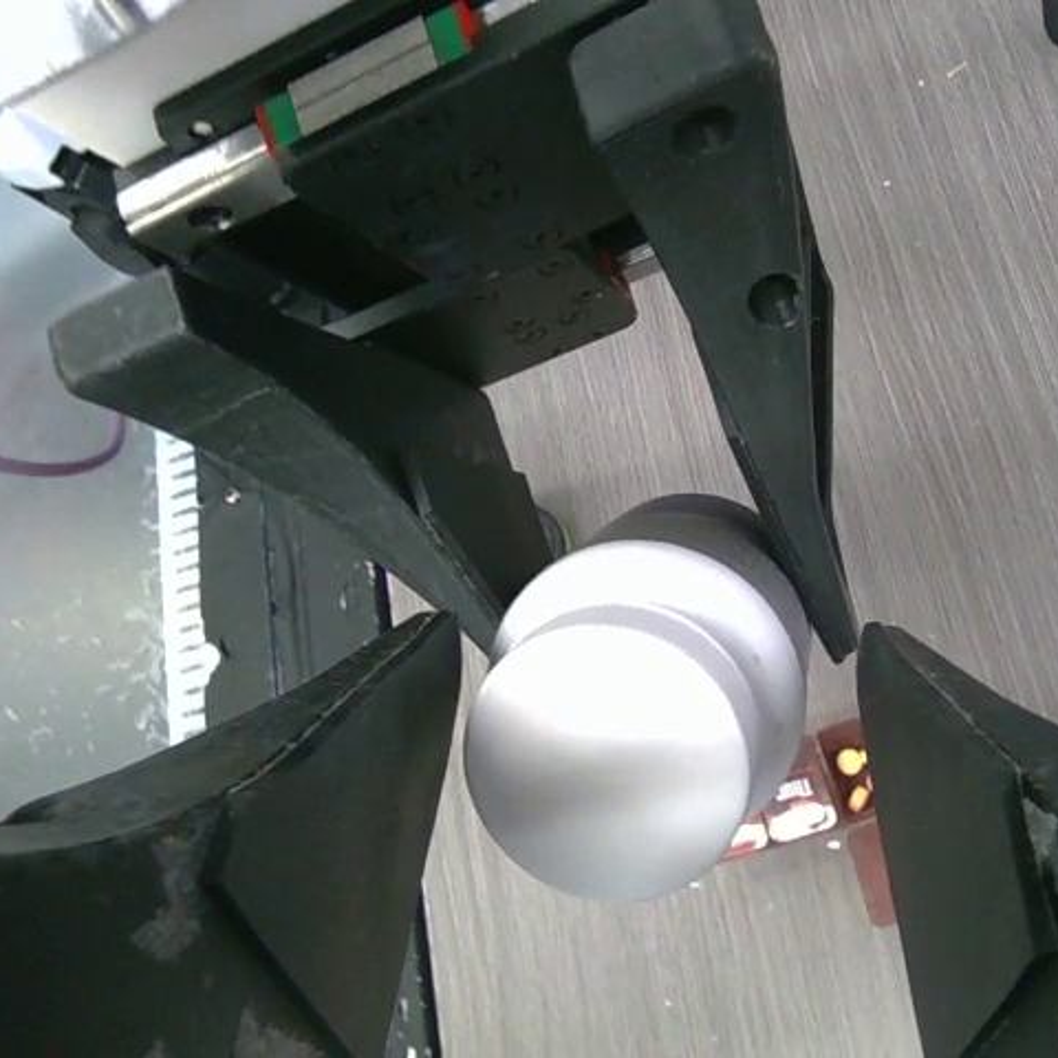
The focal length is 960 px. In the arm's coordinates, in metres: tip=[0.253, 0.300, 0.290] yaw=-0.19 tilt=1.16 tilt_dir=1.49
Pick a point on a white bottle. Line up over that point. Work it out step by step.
White bottle: pixel (640, 699)
Spot straight below the gripper: (649, 639)
Gap right in the picture ≈ 0.005 m
Gap up in the picture ≈ -0.012 m
Picture right, in the arm's axes = (cos(yaw), sin(yaw)) = (cos(-0.19), sin(-0.19)) = (0.982, -0.189)
Picture up, in the arm's axes = (-sin(yaw), cos(yaw)) = (0.189, 0.982)
Move = gap right × picture right + gap up × picture up = 0.005 × (0.982, -0.189) + (-0.012) × (0.189, 0.982) = (0.003, -0.013) m
Target = tip + move = (0.253, 0.300) + (0.003, -0.013) = (0.256, 0.287) m
Distance to move = √(0.003² + (-0.013)²) = 0.013 m
Lined up before moving (within 0.02 m)? 0.013 < 0.02, so yes
